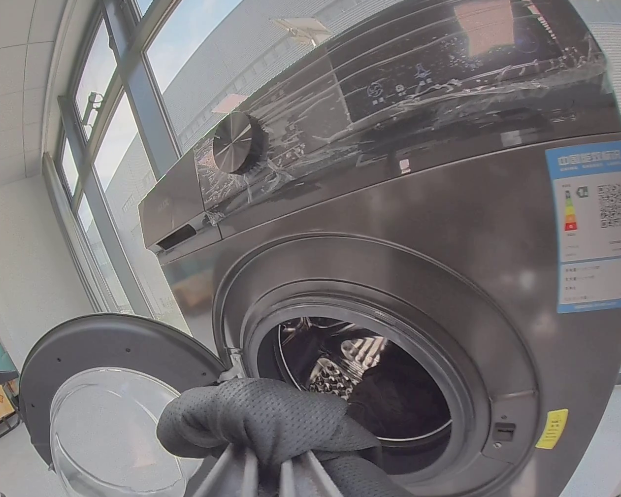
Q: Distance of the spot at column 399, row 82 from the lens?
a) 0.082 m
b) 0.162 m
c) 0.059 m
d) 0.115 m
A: b)
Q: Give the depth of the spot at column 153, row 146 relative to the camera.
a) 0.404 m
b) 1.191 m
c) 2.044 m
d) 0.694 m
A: b)
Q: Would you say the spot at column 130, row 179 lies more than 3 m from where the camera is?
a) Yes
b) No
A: b)
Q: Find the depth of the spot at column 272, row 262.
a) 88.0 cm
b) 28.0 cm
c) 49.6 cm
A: b)
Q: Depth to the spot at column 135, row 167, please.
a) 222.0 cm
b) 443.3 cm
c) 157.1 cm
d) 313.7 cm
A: c)
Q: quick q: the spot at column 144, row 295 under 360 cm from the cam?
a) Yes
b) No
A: a)
